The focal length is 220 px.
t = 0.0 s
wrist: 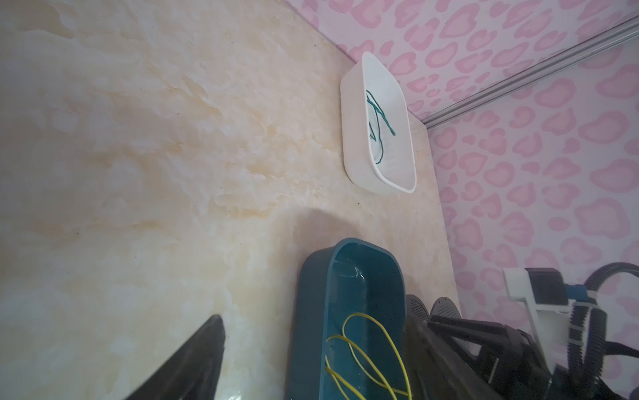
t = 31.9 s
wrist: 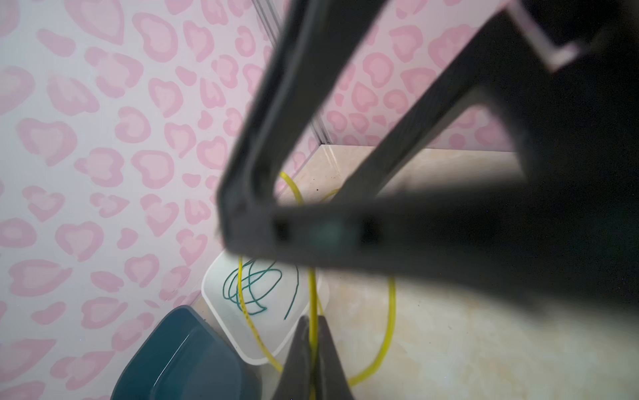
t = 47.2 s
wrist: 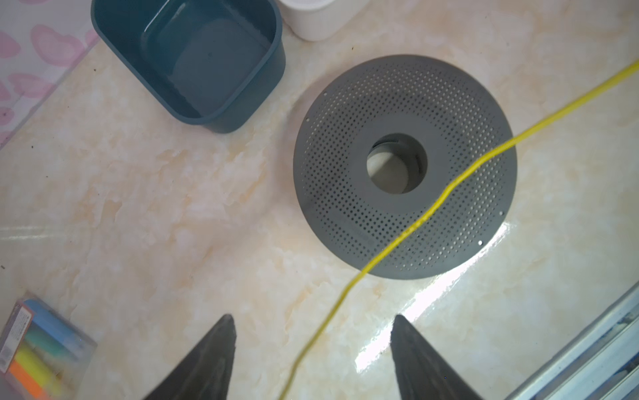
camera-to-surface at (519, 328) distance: 24.0 cm
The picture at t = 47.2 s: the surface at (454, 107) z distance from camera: 20.5 cm
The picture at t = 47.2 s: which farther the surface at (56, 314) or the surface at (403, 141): the surface at (56, 314)
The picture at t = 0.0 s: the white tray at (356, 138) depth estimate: 37.0 cm
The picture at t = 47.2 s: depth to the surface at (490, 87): 26.5 cm
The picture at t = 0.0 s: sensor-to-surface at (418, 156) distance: 66.7 cm
